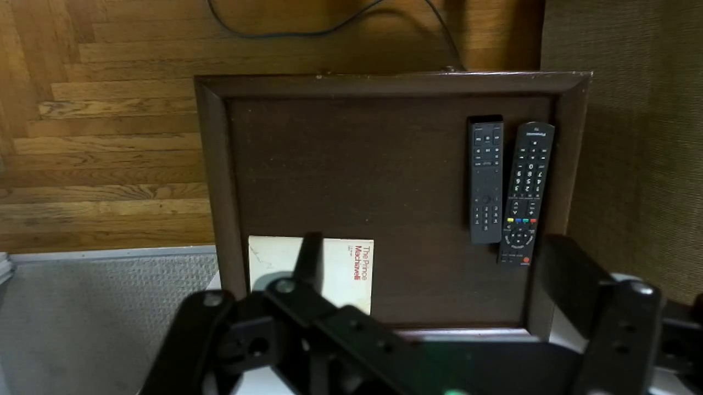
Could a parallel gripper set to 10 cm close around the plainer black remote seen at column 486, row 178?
Yes

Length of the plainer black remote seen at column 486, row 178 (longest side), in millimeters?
181 mm

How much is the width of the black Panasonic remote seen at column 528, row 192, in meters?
0.05 m

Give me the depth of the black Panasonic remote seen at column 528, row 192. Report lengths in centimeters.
56 cm

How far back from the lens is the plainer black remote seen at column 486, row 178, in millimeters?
555 mm

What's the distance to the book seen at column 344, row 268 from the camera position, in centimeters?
62 cm

